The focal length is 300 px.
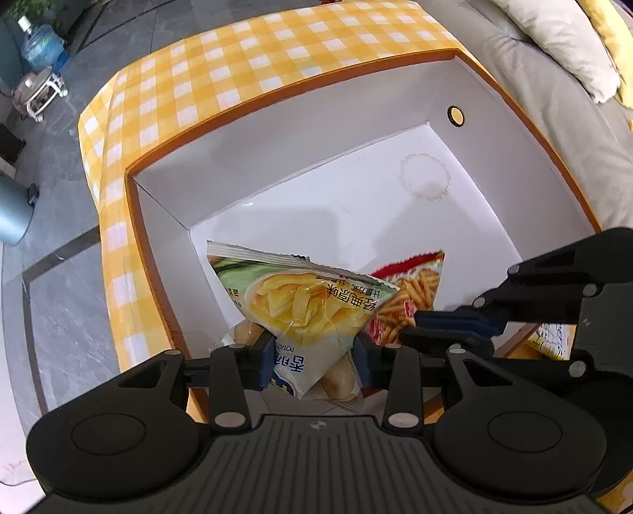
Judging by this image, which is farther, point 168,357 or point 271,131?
point 271,131

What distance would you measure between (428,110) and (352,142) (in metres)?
0.10

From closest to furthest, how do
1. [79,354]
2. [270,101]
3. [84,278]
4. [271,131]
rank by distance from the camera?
[270,101], [271,131], [79,354], [84,278]

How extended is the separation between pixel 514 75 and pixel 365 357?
2.126 feet

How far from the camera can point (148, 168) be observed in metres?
0.17

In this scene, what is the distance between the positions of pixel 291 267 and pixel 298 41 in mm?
390

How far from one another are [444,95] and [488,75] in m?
0.06

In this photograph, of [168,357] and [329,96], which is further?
[329,96]

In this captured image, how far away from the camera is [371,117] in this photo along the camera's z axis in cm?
24.6

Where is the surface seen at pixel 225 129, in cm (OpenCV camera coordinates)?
(-6.3, -9.2, 18.0)

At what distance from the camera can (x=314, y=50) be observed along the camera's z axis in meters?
0.34

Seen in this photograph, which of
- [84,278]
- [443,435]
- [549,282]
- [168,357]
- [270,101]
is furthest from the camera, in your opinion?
[84,278]

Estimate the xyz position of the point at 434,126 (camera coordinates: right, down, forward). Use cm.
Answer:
(13.1, -15.5, 28.9)

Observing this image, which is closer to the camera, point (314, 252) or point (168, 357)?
point (168, 357)

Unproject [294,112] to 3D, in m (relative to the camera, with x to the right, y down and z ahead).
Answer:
(-0.018, -0.112, 0.197)

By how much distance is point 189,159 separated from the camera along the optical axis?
0.19 metres

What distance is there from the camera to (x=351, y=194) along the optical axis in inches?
10.87

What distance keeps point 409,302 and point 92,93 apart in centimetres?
158.2

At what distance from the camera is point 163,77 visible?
33.3 centimetres

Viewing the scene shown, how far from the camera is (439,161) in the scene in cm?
28.6

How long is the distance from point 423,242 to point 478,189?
9.6 cm

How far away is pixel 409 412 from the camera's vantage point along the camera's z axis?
0.06 m

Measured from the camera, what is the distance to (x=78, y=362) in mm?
606
